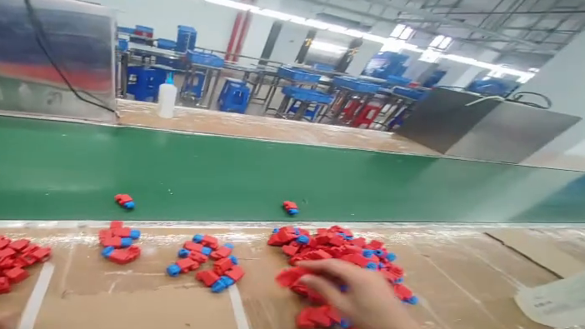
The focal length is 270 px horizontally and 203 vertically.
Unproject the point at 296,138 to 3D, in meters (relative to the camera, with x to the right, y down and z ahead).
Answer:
(0.005, -0.142, 1.274)

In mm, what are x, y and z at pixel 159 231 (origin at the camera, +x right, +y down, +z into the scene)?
(-239, 160, 430)

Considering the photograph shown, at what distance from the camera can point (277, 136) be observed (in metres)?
1.231

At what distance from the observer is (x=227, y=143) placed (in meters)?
1.044

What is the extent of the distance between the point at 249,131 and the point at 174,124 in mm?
324

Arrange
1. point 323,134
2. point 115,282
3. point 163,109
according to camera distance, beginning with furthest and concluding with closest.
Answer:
1. point 323,134
2. point 163,109
3. point 115,282

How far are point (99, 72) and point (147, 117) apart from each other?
288mm

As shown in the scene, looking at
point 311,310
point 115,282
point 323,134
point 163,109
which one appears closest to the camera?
point 115,282

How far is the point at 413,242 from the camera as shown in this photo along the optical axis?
28.38 inches

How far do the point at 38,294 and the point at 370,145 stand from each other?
157.2cm

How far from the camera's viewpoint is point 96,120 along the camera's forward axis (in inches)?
31.86

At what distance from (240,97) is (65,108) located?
3.429 metres

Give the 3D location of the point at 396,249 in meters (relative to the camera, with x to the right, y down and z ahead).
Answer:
(0.220, 0.250, 0.655)

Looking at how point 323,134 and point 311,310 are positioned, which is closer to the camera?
point 311,310

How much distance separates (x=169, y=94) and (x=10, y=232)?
0.868 m

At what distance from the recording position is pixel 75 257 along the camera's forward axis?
11.99 inches

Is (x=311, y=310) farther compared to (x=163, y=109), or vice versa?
(x=163, y=109)

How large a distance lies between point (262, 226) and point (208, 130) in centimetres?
64.8

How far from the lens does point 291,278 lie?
1.057 ft

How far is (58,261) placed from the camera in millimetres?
288

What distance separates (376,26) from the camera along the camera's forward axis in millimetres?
10422

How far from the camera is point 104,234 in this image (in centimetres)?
34.6
